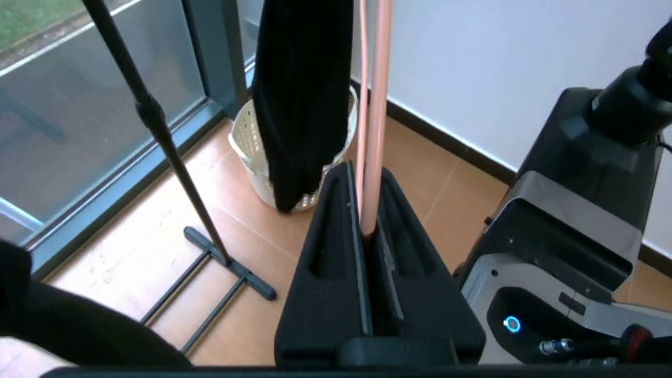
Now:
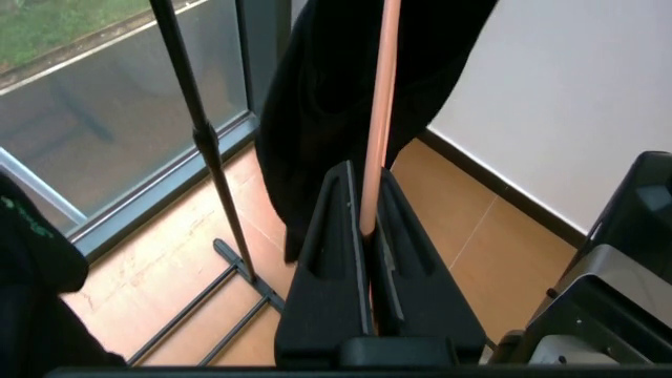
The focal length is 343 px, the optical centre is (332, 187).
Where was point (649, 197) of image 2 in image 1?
[569, 127]
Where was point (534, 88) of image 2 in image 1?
[480, 49]
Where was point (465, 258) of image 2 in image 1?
[433, 220]
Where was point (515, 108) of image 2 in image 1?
[464, 71]
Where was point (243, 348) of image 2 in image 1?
[224, 329]
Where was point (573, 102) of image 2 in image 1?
[517, 59]
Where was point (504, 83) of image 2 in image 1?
[452, 46]
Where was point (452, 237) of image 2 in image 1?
[418, 202]
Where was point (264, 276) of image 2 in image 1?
[238, 258]
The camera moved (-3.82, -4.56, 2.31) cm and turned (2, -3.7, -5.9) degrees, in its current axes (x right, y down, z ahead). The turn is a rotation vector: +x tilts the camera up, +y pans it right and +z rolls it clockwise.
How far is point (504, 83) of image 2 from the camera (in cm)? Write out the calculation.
In image 1: (452, 46)
Lens distortion: small
Without the rotation = (452, 46) rotated by (-2, 3.7, 5.9) degrees = (489, 71)
Disparity in x = 489 - 504 = -15 px
Pixels from centre = 489 - 332 = 157 px
Depth = (focal length * move right - pixels from centre * move ahead) / disparity = (343 * (-3.82) - 157 * 2.31) / (-15) = (-1310.26 - 362.67) / (-15) = -1672.93 / (-15) = 111.5 cm
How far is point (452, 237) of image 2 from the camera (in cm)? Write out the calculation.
In image 1: (418, 202)
Lens distortion: small
Without the rotation = (418, 202) rotated by (-2, 3.7, 5.9) degrees = (440, 225)
Disparity in x = 440 - 452 = -12 px
Pixels from centre = 440 - 332 = 108 px
Depth = (focal length * move right - pixels from centre * move ahead) / disparity = (343 * (-3.82) - 108 * 2.31) / (-12) = (-1310.26 - 249.48) / (-12) = -1559.74 / (-12) = 130.0 cm
